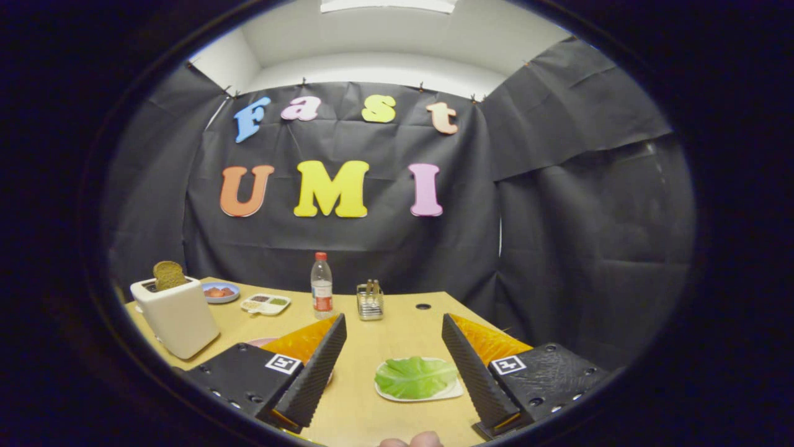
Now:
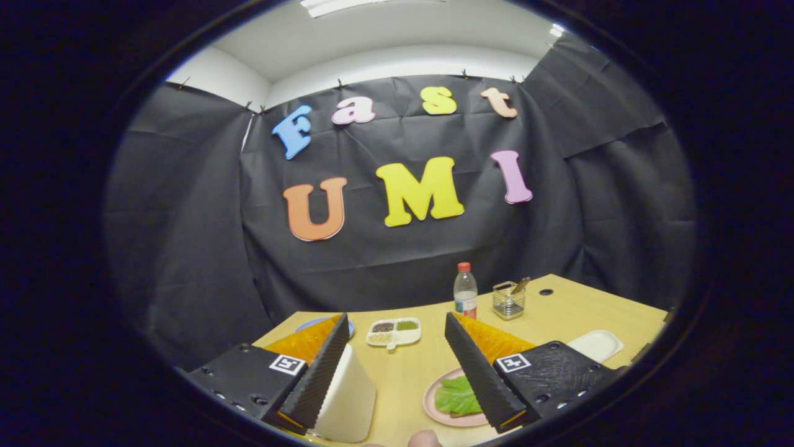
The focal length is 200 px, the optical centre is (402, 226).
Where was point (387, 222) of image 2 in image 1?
[295, 212]
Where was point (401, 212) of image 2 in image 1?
[309, 205]
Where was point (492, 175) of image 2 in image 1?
[404, 185]
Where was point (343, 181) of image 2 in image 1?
[271, 169]
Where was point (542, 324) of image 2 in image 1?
[384, 333]
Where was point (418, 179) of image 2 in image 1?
[331, 177]
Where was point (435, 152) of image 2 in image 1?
[355, 156]
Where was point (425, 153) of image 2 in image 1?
[345, 155]
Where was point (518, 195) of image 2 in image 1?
[425, 209]
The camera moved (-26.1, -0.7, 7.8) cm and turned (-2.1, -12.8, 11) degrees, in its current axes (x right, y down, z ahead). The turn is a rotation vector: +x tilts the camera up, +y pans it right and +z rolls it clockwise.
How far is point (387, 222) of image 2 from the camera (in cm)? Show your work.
Match in image 1: (295, 212)
Lens distortion: too large to triangulate
Estimated depth ≈ 86.6 cm
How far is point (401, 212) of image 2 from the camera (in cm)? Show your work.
Match in image 1: (309, 205)
Lens distortion: too large to triangulate
Estimated depth ≈ 87.1 cm
